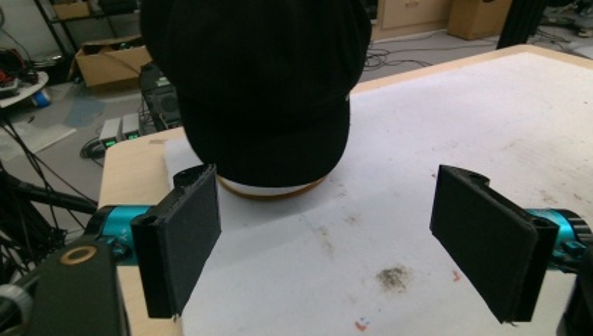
**Question:** how far apart the spot at pixel (386, 32) and the spot at pixel (87, 147)
Options: 105.7 in | 64.4 in
**Answer:** 105.7 in

**Question:** Along the camera's depth axis, how much farther is the spot at pixel (10, 210) than the spot at pixel (211, 118)?
Options: 26.7 in | 47.7 in | 85.5 in | 153.0 in
**Answer:** 26.7 in

**Question:** How far off is the spot at pixel (386, 32) from whoever took this picture?
Options: 115.8 in | 82.2 in
**Answer:** 115.8 in

**Question:** Judging from the image, how far is the spot at pixel (220, 310) from the spot at pixel (504, 102)?
Options: 6.9 in | 20.8 in | 12.0 in | 36.0 in
**Answer:** 20.8 in

**Question:** I want the one farther from the camera, the spot at pixel (504, 102) or the spot at pixel (87, 147).
Options: the spot at pixel (504, 102) | the spot at pixel (87, 147)
**Answer:** the spot at pixel (87, 147)

**Question:** the depth at the spot at pixel (63, 234)?
Options: 44.2 in | 87.5 in
**Answer:** 44.2 in

**Question:** Give me the depth of the spot at pixel (220, 310).
Options: 6.0 in | 10.0 in | 3.6 in | 16.8 in
**Answer:** 10.0 in

